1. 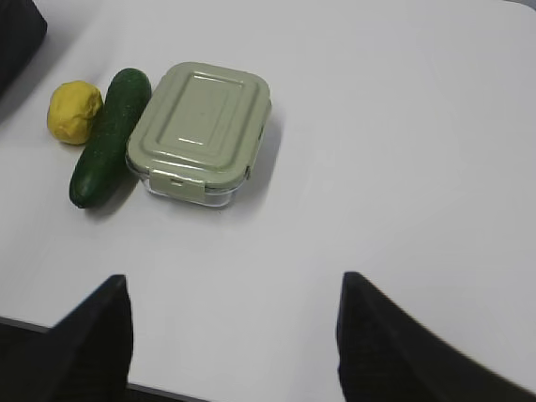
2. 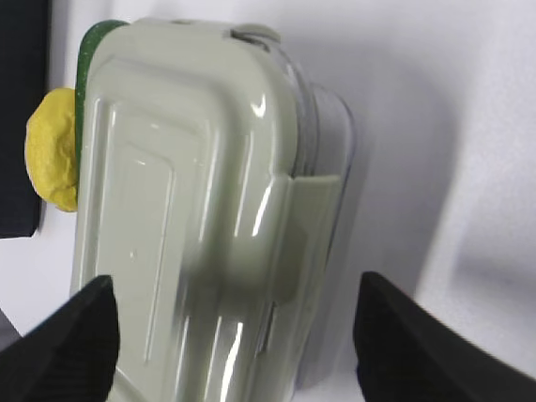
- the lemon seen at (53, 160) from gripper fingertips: 16 cm
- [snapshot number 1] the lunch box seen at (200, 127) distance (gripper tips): 28 cm
